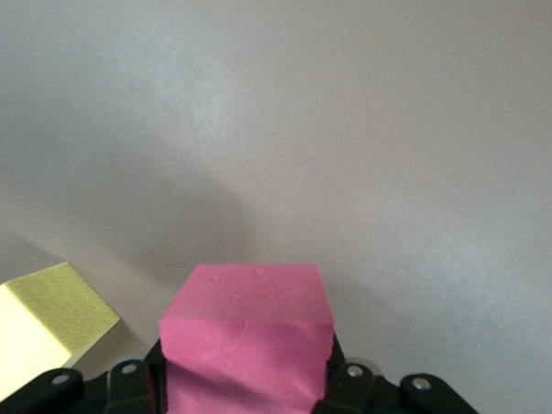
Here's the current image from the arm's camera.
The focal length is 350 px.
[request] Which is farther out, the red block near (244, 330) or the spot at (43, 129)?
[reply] spot at (43, 129)
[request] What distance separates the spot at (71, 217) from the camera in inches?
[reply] 10.2
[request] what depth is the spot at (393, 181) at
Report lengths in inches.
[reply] 9.7
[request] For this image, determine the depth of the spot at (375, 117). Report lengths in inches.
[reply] 9.6
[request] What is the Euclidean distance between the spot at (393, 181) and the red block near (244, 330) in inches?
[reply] 6.7
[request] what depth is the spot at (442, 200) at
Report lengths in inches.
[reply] 9.7
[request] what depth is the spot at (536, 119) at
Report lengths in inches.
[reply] 9.5
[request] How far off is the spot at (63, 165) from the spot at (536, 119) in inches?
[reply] 13.1
